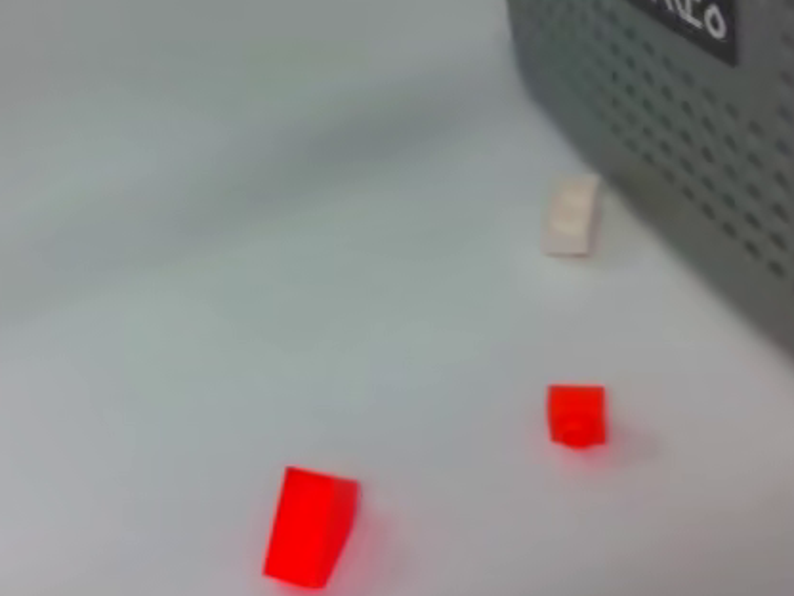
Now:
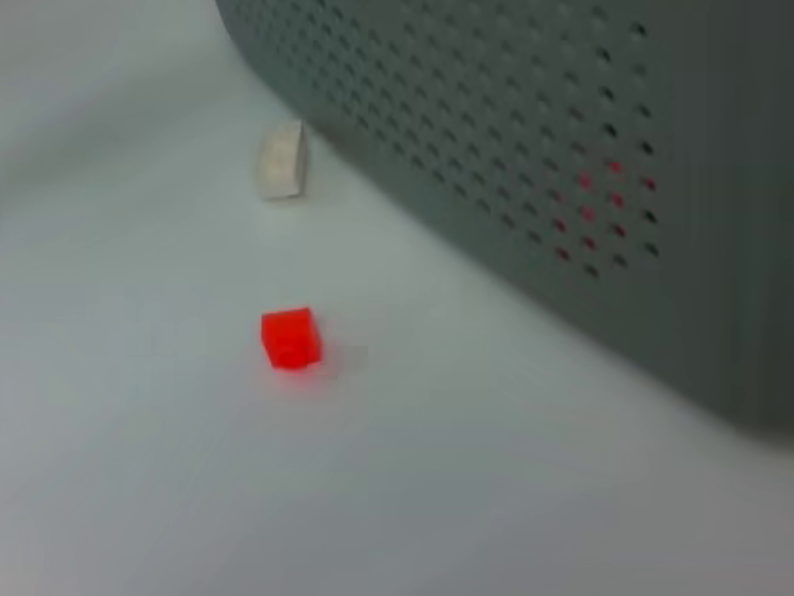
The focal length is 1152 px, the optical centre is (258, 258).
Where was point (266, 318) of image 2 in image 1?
[553, 389]
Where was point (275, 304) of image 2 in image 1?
[560, 375]
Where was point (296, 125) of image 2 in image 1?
[594, 179]
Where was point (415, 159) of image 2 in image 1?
[746, 244]
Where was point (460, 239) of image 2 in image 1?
[782, 337]
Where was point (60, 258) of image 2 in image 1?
[324, 281]
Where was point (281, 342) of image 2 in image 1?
[567, 419]
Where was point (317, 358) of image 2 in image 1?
[603, 440]
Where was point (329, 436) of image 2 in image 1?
[614, 530]
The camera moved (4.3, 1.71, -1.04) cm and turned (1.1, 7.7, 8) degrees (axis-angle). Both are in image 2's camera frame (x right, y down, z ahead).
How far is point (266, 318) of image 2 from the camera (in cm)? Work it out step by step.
Match in image 1: (553, 389)
Lens distortion: small
With the camera's turn undone = (553, 389) rotated by (-1.1, -7.7, -8) degrees = (410, 377)
Disparity in x = 410 - 266 = 144 px
Pixels from centre = 410 - 258 = 152 px
Depth = (focal length · move right - pixels from centre · move ahead) / disparity = (1152 · 4.3 - 152 · (-1.04)) / 144 = (4953.6 - (-158.08)) / 144 = 5111.68 / 144 = 35.5 cm
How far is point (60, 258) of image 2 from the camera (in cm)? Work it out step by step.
Match in image 1: (324, 281)
Lens distortion: small
With the camera's turn undone = (324, 281) rotated by (-1.1, -7.7, -8) degrees = (174, 305)
Disparity in x = 174 - 60 = 114 px
Pixels from centre = 174 - 258 = -84 px
Depth = (focal length · move right - pixels from centre · move ahead) / disparity = (1152 · 4.3 - (-84) · (-1.04)) / 114 = (4953.6 - 87.36) / 114 = 4866.24 / 114 = 42.7 cm
